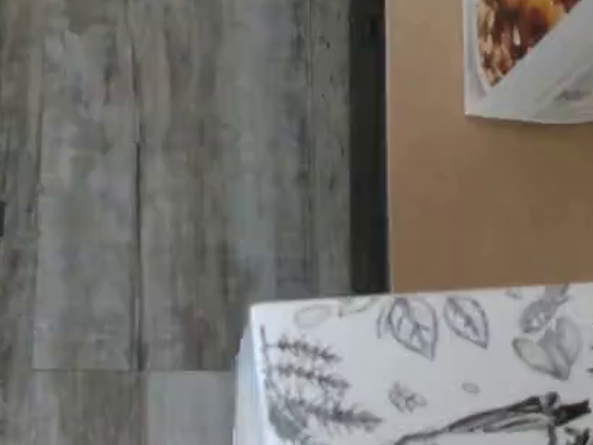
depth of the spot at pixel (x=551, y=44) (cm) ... 30.2
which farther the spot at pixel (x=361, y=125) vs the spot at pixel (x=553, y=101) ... spot at pixel (x=361, y=125)
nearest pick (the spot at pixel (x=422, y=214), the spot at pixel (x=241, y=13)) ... spot at pixel (x=422, y=214)
